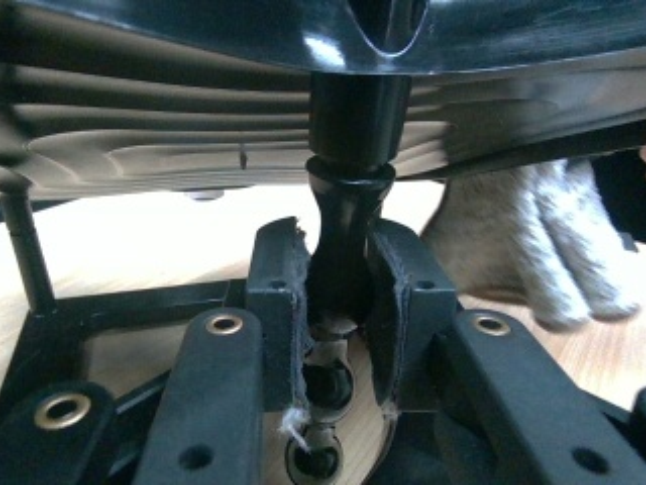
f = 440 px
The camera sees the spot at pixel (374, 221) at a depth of 95 millimeters.
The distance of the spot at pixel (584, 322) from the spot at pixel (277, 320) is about 207 millimeters.
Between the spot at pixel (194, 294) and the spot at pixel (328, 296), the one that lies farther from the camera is the spot at pixel (194, 294).
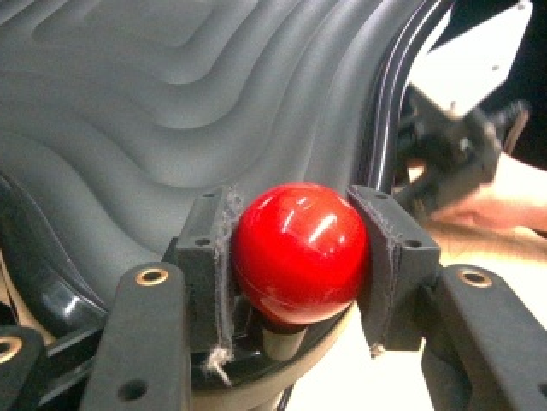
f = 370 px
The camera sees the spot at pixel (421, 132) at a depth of 268 millimeters.
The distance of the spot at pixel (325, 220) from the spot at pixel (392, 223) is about 15 millimeters.
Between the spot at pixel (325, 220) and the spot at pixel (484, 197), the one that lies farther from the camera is the spot at pixel (484, 197).
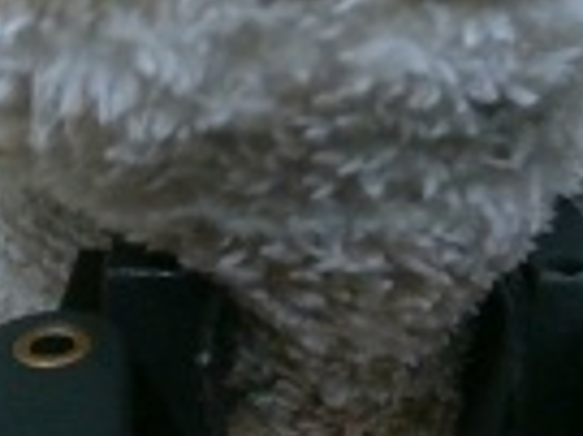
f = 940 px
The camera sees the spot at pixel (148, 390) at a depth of 80 millimeters.
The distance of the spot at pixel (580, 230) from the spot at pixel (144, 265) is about 39 millimeters.
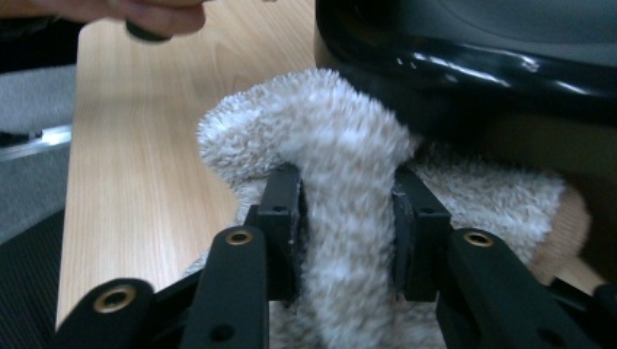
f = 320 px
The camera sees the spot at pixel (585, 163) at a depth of 79 millimeters.
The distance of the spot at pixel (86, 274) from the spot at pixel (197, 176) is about 74 millimeters.
